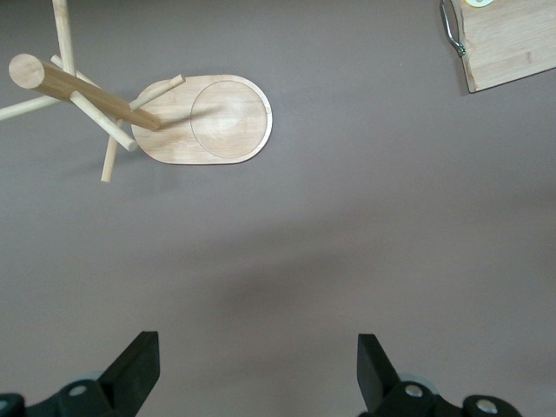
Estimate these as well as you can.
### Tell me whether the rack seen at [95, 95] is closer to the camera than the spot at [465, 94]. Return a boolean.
true

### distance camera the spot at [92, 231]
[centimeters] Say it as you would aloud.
fifty-five centimetres

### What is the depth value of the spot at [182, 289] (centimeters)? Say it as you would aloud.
fifty-seven centimetres

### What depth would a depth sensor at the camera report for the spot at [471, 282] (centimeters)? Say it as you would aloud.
sixty centimetres

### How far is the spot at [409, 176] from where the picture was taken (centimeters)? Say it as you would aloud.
fifty-six centimetres

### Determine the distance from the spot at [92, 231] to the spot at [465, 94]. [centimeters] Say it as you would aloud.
sixty-five centimetres

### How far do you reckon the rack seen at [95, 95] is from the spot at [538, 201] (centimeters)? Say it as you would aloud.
sixty-eight centimetres

